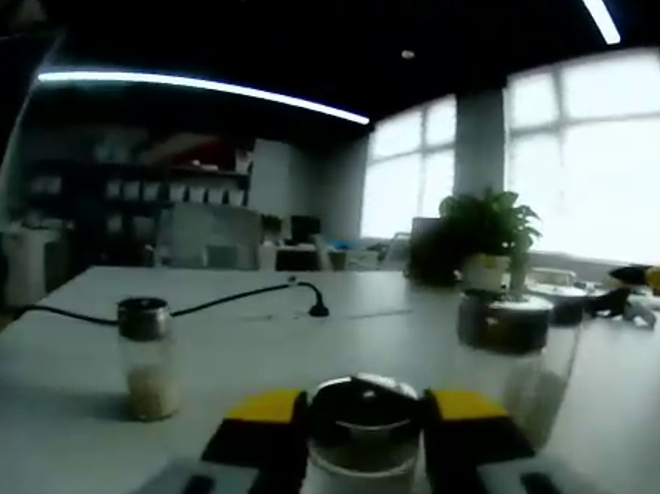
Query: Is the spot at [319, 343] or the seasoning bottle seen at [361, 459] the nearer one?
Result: seasoning bottle seen at [361, 459]
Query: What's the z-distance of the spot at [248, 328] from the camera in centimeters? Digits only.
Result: 45.0
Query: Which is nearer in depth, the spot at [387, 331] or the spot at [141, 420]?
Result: spot at [141, 420]
